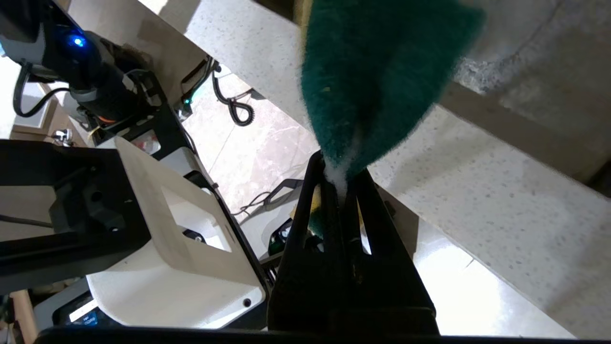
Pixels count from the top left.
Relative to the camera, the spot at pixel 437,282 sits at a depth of 116 centimetres.
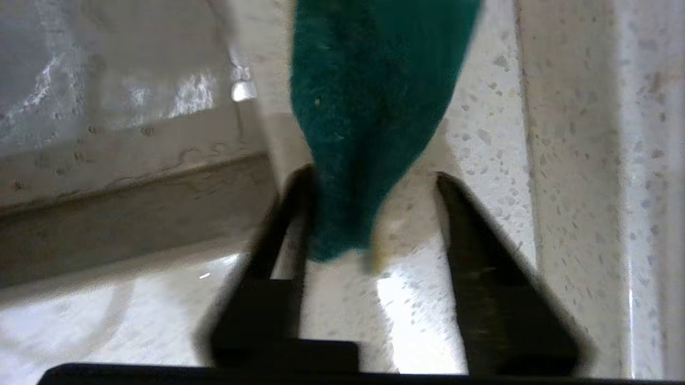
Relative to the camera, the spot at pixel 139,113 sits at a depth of 14 centimetres.
